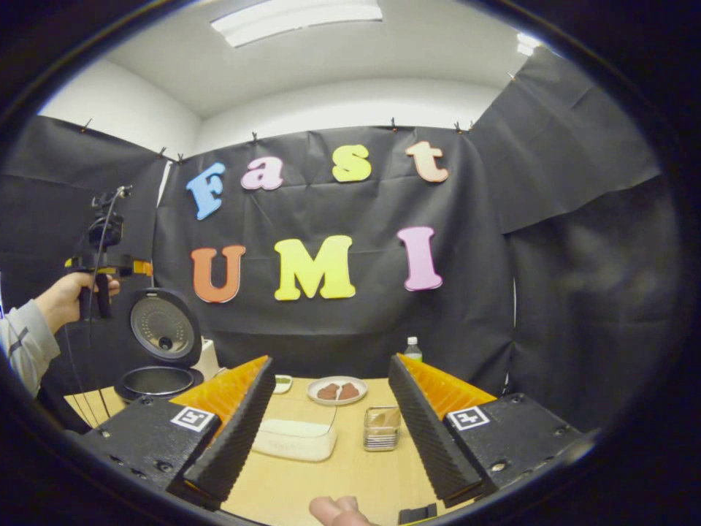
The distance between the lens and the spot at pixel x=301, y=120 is 149.7 cm.
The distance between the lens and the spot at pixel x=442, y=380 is 10.4 cm.
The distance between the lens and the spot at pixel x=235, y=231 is 101.7 cm.
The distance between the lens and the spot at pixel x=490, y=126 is 82.2 cm.
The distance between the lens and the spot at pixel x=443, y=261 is 94.1 cm.
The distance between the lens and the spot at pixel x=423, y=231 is 95.9 cm.
